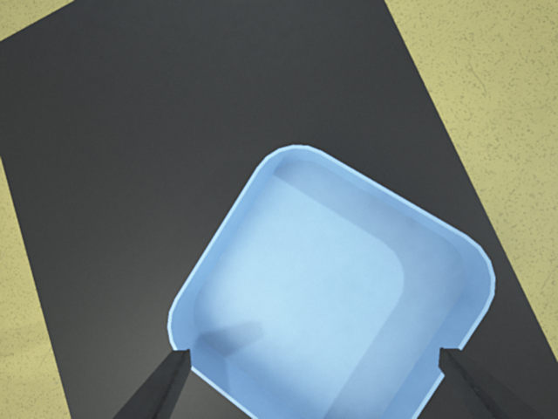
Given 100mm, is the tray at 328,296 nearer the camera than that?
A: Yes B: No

B

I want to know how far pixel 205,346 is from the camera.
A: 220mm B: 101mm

A

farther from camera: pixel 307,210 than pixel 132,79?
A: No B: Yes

A

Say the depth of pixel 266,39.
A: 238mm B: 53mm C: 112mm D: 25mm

A

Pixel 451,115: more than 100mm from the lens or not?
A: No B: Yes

B

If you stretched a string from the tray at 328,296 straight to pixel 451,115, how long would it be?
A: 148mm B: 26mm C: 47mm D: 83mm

A

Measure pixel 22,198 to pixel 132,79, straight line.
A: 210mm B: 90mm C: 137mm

C

